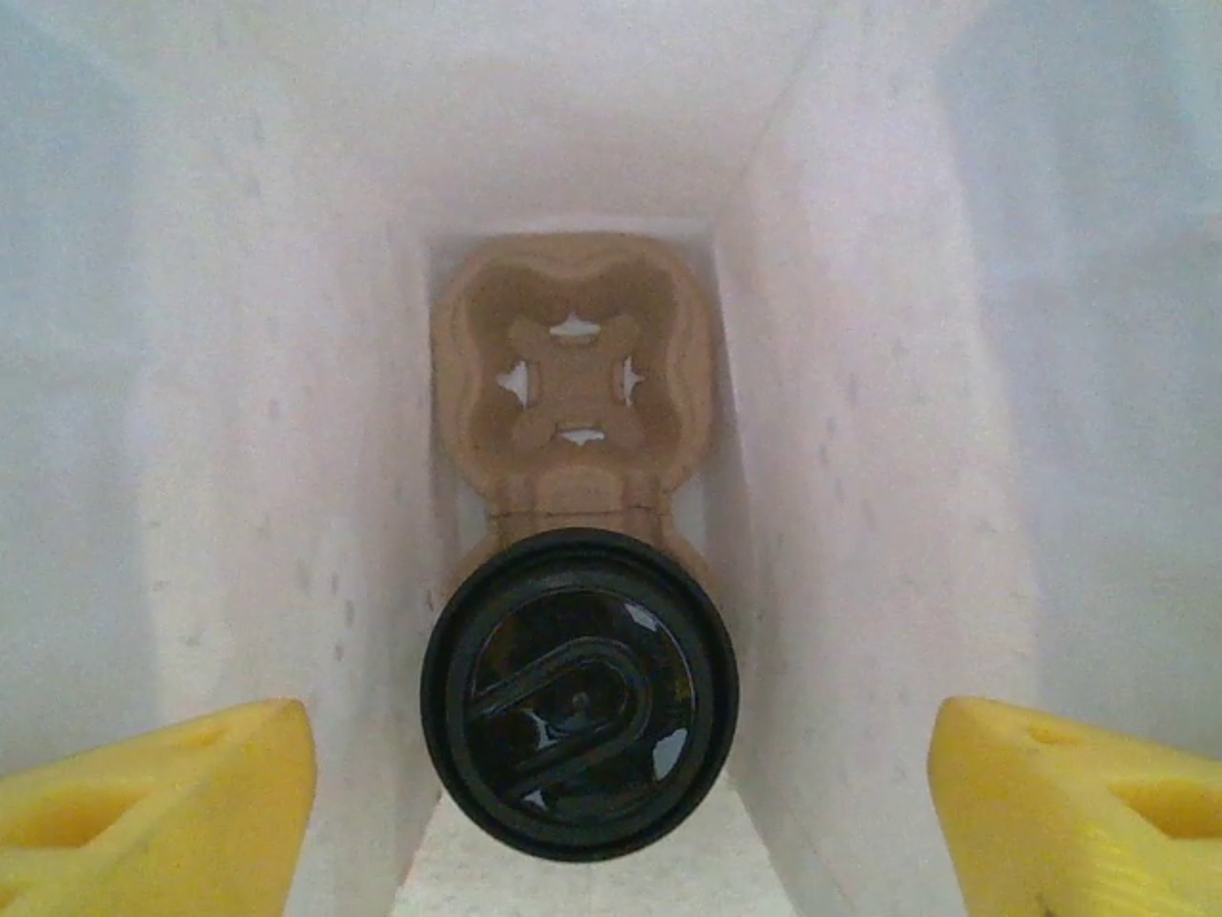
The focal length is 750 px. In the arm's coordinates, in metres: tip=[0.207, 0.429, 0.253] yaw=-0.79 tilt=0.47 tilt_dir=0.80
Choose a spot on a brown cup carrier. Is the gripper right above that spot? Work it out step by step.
Brown cup carrier: pixel (569, 339)
Where the gripper would land: (625, 589)
Offset right in the image ~ -0.022 m
Offset up in the image ~ 0.085 m
Image right, in the arm's axes = (cos(yaw), sin(yaw)) = (cos(-0.79), sin(-0.79)) = (0.704, -0.710)
Image up, in the arm's axes = (-sin(yaw), cos(yaw)) = (0.710, 0.704)
Move = offset right * image right + offset up * image up = -0.022 * (0.704, -0.710) + 0.085 * (0.710, 0.704) = (0.045, 0.075) m
Goal = tip + move = (0.207, 0.429) + (0.045, 0.075) = (0.252, 0.504) m
Distance to move = sqrt(0.045**2 + 0.075**2) = 0.087 m
Lined up (within 0.02 m)? 0.087 >= 0.02, so no
